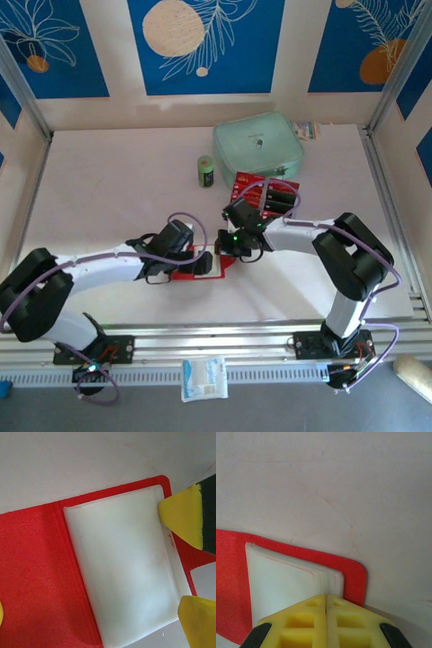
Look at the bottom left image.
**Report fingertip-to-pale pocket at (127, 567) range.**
0.045 meters.

